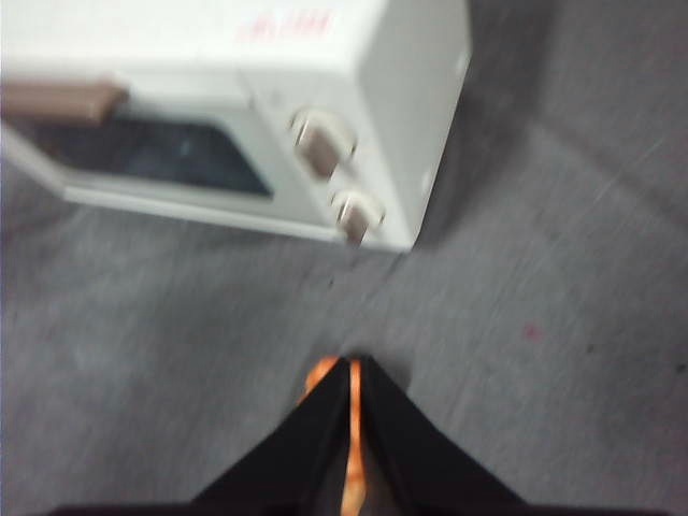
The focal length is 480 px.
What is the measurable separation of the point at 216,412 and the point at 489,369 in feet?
0.675

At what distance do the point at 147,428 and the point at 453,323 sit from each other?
249 mm

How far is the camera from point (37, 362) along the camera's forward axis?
435 mm

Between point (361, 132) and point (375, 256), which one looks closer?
point (361, 132)

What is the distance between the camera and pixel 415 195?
33.3cm

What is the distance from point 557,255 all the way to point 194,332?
0.979 ft

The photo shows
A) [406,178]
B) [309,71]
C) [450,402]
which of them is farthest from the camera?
[450,402]

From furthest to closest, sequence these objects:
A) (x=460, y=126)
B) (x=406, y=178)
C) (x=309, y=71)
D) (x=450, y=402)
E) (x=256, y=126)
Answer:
(x=460, y=126) > (x=450, y=402) > (x=406, y=178) > (x=256, y=126) > (x=309, y=71)

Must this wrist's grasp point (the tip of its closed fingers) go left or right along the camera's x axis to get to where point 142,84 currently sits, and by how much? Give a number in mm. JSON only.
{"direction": "left", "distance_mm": 118}

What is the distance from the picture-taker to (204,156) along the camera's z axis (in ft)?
1.195

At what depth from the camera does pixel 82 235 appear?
1.640ft

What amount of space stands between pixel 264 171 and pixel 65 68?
4.98 inches

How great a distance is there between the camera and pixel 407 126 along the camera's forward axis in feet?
0.955

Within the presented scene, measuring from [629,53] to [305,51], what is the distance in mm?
358

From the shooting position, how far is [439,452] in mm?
79

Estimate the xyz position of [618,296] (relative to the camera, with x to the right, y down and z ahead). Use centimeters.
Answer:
(18.5, 2.8, 33.9)

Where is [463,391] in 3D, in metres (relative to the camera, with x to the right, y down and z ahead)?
(0.077, 0.093, 0.334)

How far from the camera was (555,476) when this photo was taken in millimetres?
298

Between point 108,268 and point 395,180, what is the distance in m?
0.324

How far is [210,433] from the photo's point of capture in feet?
1.195

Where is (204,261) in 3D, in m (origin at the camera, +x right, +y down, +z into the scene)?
(-0.135, 0.005, 0.444)

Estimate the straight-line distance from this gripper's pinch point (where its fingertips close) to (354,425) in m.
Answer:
0.174

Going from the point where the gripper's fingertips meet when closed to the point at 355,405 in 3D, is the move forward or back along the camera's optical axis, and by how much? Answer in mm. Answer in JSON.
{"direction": "forward", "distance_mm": 147}

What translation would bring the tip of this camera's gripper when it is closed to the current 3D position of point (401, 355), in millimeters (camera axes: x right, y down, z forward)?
(35, 43, 234)

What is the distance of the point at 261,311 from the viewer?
1.328ft

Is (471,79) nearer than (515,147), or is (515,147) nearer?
(515,147)

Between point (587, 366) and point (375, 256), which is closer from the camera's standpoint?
point (587, 366)
